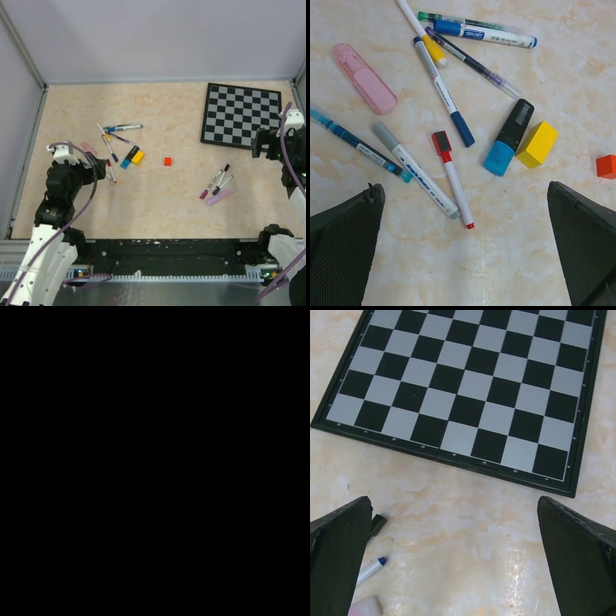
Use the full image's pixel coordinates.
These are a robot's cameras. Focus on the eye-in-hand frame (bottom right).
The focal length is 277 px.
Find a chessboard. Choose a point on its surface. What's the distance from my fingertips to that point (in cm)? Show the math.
Where the fingertips would meet: pixel (454, 503), depth: about 14.9 cm
Chessboard: pixel (472, 386), depth: about 33.7 cm
Ahead = object depth - fingertip depth = 33.7 - 14.9 = 18.8 cm
Right of the fingertips: about 1.7 cm
Down from the fingertips: about -11.6 cm
Distance = sqrt(ahead^2 + right^2 + down^2) = sqrt(18.8^2 + 1.7^2 + (-11.6)^2) = 22.2 cm
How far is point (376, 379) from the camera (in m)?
0.342
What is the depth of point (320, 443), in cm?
34.3
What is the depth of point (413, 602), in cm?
29.2
